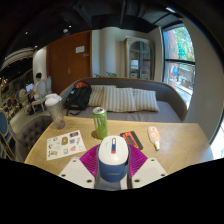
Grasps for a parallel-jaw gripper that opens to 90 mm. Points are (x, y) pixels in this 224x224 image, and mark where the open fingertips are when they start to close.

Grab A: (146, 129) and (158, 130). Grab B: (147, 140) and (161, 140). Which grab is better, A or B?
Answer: B

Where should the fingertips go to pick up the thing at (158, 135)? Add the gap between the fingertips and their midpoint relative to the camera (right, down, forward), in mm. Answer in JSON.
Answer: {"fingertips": [[147, 138], [160, 138]], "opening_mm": 79, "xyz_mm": [219, 140, 404]}

